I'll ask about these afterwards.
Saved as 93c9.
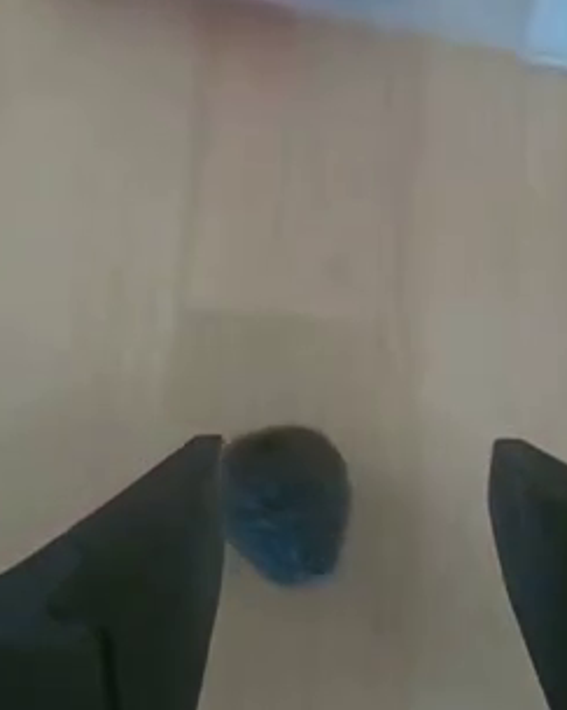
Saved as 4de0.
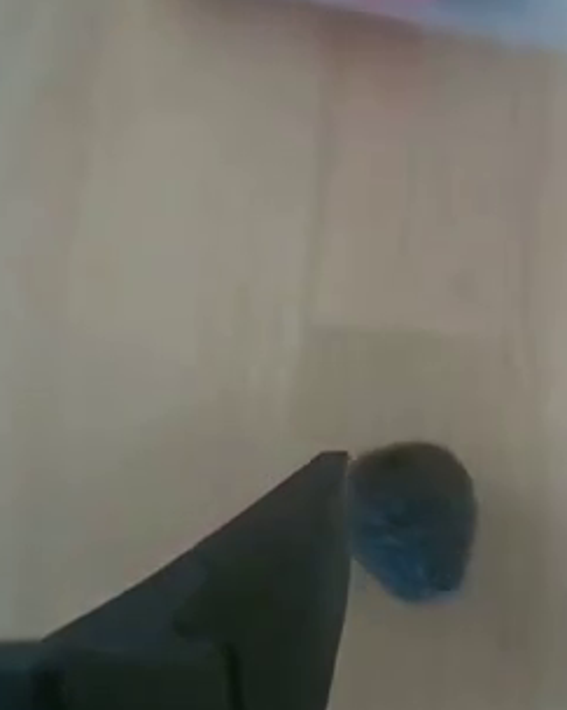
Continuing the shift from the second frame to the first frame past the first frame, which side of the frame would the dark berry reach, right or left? left
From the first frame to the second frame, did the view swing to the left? yes
